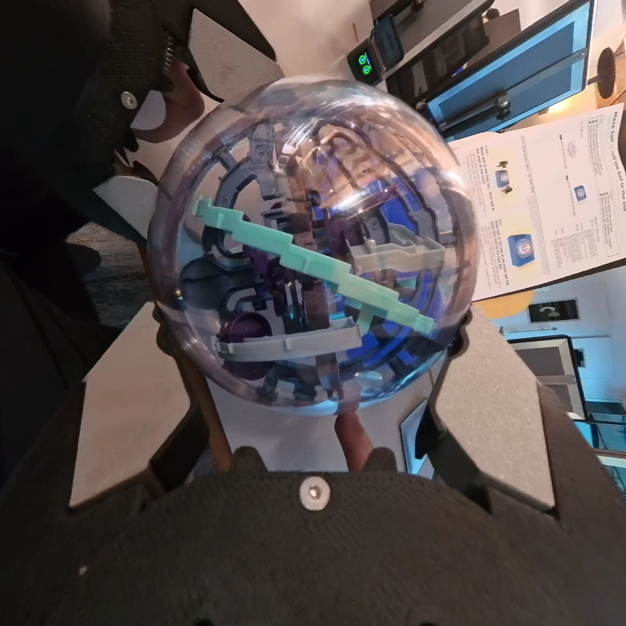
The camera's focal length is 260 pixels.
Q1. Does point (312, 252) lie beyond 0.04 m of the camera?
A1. yes

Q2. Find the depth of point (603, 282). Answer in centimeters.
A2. Depth: 489.8 cm.

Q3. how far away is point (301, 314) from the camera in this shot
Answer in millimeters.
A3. It's about 96 mm away.

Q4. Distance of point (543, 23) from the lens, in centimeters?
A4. Somewhere near 53.7 cm.

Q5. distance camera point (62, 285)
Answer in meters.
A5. 0.334 m from the camera.

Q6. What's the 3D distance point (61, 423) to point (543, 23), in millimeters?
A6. About 943 mm.

